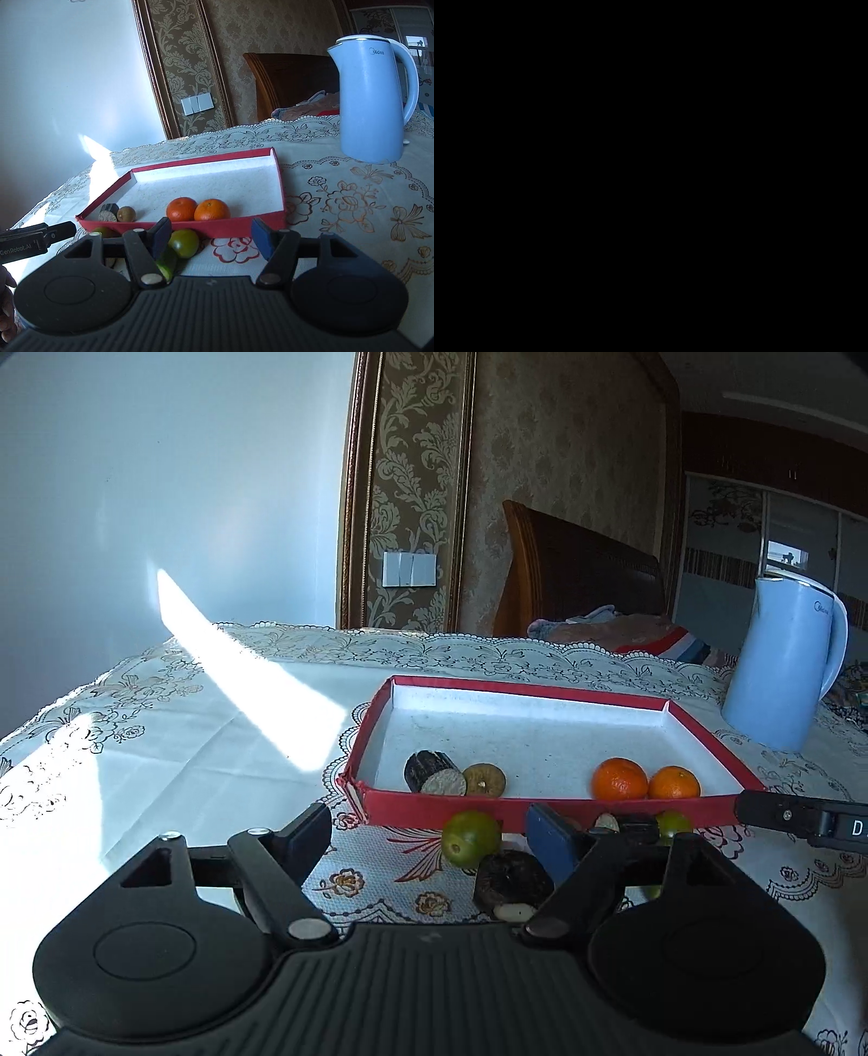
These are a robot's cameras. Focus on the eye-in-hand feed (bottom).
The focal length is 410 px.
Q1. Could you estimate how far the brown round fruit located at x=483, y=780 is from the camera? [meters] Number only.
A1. 0.257

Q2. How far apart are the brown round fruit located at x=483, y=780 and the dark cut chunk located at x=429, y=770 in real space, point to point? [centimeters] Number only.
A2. 3.9

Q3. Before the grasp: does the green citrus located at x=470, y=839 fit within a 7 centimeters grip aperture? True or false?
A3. True

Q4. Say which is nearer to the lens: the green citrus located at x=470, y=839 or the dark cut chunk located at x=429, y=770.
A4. green citrus

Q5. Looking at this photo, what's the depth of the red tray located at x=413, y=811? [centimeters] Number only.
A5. 22.8

